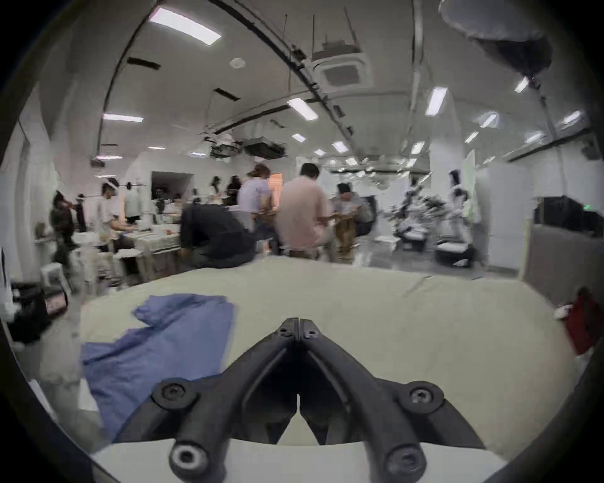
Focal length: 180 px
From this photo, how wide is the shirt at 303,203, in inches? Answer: 15.3
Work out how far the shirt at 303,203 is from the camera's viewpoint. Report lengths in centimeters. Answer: 145.4
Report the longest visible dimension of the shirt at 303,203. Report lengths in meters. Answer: 0.623
